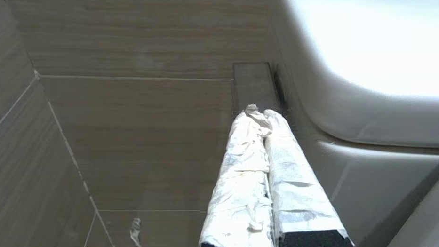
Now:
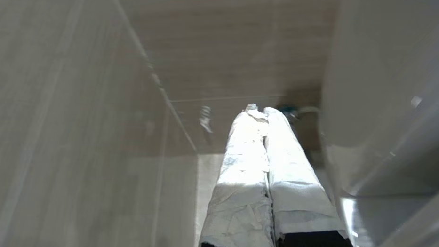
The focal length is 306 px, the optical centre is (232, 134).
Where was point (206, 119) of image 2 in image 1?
[135, 231]
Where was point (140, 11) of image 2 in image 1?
[76, 123]
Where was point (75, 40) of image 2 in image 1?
out of view
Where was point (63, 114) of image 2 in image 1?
out of view
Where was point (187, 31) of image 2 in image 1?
[121, 144]
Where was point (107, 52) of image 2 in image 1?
[30, 159]
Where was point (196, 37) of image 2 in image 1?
[131, 150]
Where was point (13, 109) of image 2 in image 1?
out of view
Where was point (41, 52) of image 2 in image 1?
out of view
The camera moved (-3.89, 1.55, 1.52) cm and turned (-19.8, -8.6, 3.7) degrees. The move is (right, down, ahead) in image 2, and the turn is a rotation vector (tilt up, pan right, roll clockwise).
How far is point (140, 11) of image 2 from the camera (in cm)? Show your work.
Match in image 1: (76, 123)
Lens distortion: small
Corrected for the turn = (76, 123) rotated by (19.8, 8.6, -3.7) degrees = (118, 25)
Disparity in x = 118 − 140 = -22 px
Pixels from centre = 118 − 232 = -114 px
Depth = (focal length × move right − pixels from centre × move ahead) / disparity = (306 × (-3.89) − (-114) × 1.52) / (-22) = (-1190.34 − (-173.28)) / (-22) = -1017.06 / (-22) = 46.2 cm
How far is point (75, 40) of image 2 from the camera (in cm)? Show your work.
Match in image 1: out of view, so can't triangulate
Estimated depth ≈ 33.3 cm
